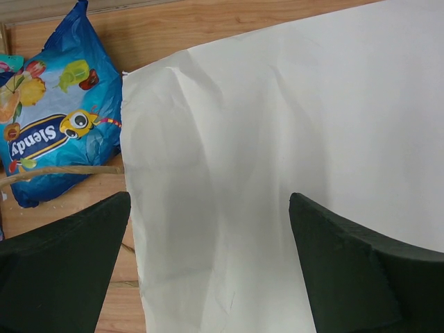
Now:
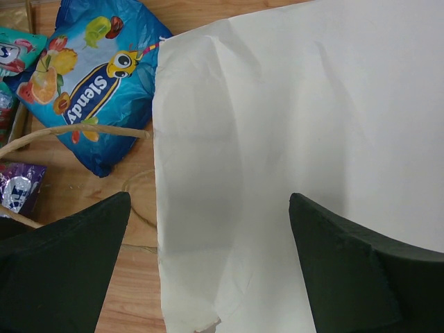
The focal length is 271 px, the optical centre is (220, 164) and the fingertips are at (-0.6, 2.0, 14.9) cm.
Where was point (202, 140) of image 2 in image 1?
[172, 169]
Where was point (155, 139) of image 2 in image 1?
[127, 173]
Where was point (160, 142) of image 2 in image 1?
[132, 176]
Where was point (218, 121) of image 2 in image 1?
[186, 149]
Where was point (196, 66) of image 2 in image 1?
[160, 97]
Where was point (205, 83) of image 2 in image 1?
[170, 113]
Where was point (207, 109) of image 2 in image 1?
[174, 138]
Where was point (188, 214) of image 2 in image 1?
[166, 243]
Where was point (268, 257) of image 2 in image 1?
[249, 274]
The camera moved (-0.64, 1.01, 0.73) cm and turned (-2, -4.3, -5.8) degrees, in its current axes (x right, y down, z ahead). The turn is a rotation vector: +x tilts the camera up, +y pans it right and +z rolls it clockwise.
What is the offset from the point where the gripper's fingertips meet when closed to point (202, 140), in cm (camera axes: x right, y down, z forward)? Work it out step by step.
In image 1: (172, 169)
Lens distortion: small
With the camera's turn undone = (172, 169) rotated by (2, 4.3, 5.8) degrees = (193, 156)
Disparity in y = 156 - 140 = 16 px
Pixels from centre = 156 - 164 = -8 px
Depth = (focal length * move down - pixels from centre * move ahead) / disparity = (271 * 1.01 - (-8) * 0.73) / 16 = (273.71 - (-5.84)) / 16 = 279.55 / 16 = 17.5 cm
Right of the camera = (x - centre x) * depth / focal length = (202 - 220) * 17.5 / 271 = -1.2 cm
Down from the camera = (y - centre y) * depth / focal length = (140 - 164) * 17.5 / 271 = -1.5 cm
Offset = (right, down, depth) - fingertips = (-1.2, -1.5, 17.5) - (-0.6, 2.0, 14.9) = (-0.6, -3.5, 2.6) cm
Between the fingers? no
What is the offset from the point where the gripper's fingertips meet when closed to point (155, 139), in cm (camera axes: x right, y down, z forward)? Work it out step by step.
In image 1: (127, 173)
Lens distortion: small
With the camera's turn undone = (127, 173) rotated by (2, 4.3, 5.8) degrees = (149, 155)
Disparity in y = 155 - 139 = 16 px
Pixels from centre = 155 - 164 = -9 px
Depth = (focal length * move down - pixels from centre * move ahead) / disparity = (271 * 1.01 - (-9) * 0.73) / 16 = (273.71 - (-6.57)) / 16 = 280.28 / 16 = 17.5 cm
Right of the camera = (x - centre x) * depth / focal length = (155 - 220) * 17.5 / 271 = -4.2 cm
Down from the camera = (y - centre y) * depth / focal length = (139 - 164) * 17.5 / 271 = -1.6 cm
Offset = (right, down, depth) - fingertips = (-4.2, -1.6, 17.5) - (-0.6, 2.0, 14.9) = (-3.6, -3.6, 2.6) cm
Between the fingers? no
